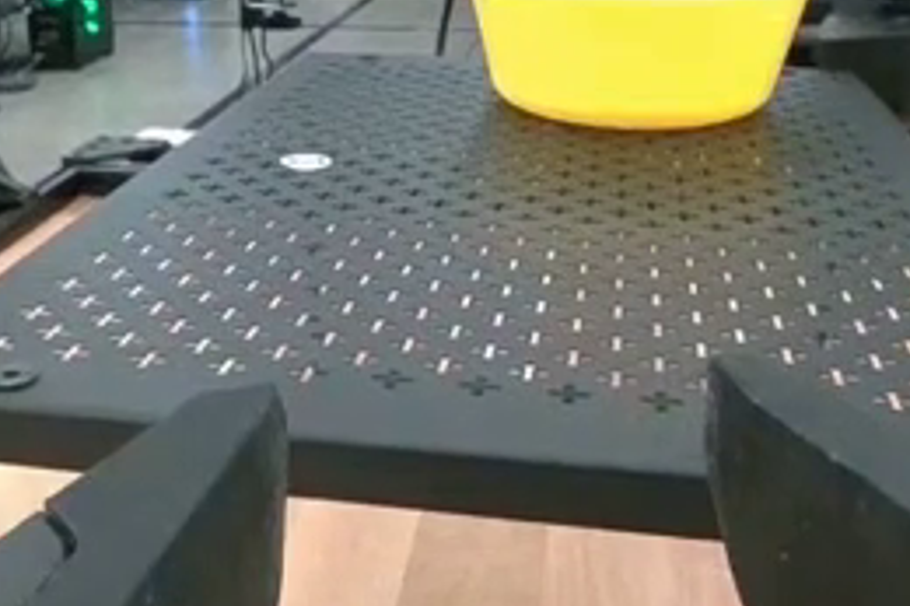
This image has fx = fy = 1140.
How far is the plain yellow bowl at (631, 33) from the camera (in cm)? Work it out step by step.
Real size ≈ 10.7 cm
Edges: (484, 38), (792, 38)
Apparent size = 792 - 484 = 308 px
Depth = focal length * real size / apparent size = 1140 * 10.7 / 308 = 39.6 cm
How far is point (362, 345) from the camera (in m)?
0.22
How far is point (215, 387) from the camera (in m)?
0.21
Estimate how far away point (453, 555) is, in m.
0.41
